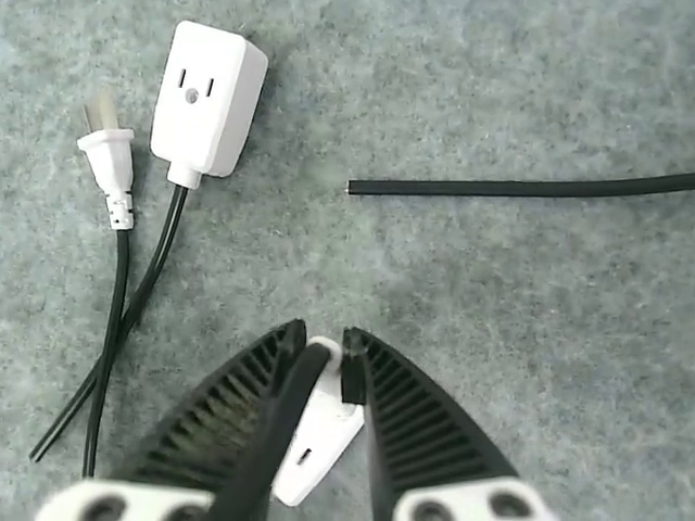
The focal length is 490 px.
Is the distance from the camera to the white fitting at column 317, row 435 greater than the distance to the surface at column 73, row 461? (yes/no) No.
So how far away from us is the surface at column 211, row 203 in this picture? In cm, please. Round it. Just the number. 21
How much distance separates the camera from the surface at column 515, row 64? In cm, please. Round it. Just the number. 18
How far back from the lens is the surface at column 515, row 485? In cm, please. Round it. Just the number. 8
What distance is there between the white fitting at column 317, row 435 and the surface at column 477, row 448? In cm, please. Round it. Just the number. 10
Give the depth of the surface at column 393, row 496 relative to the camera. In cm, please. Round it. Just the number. 8
